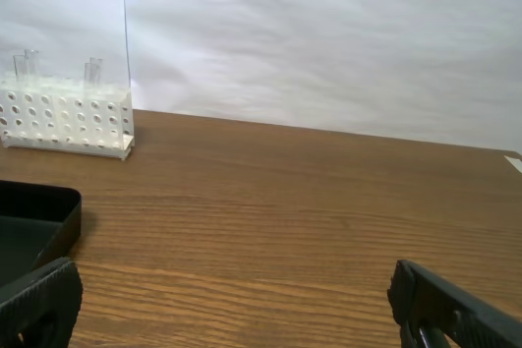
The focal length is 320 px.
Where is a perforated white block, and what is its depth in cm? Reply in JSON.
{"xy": [55, 114], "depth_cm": 44.6}
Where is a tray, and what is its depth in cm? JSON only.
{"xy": [1, 225], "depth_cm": 33.6}
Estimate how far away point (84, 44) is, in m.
0.56
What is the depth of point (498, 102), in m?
0.61
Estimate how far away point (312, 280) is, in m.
0.32
